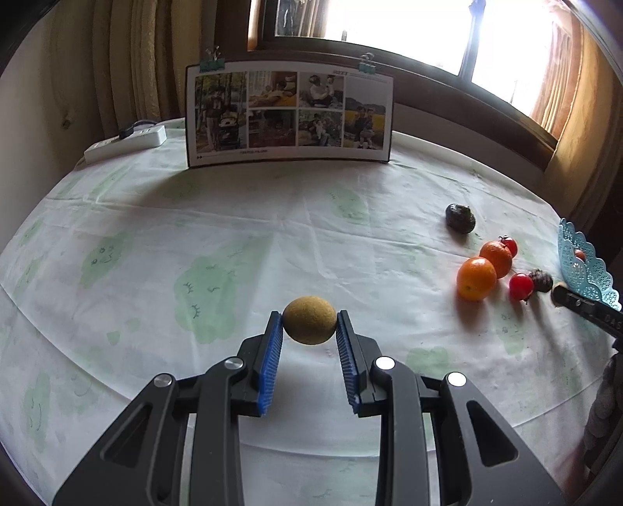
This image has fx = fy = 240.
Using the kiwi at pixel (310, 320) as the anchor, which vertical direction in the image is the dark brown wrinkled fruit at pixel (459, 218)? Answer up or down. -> Up
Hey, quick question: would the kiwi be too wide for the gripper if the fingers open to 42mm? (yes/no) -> No
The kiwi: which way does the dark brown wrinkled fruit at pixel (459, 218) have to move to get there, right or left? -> Left
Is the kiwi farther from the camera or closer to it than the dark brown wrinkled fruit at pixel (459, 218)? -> Closer
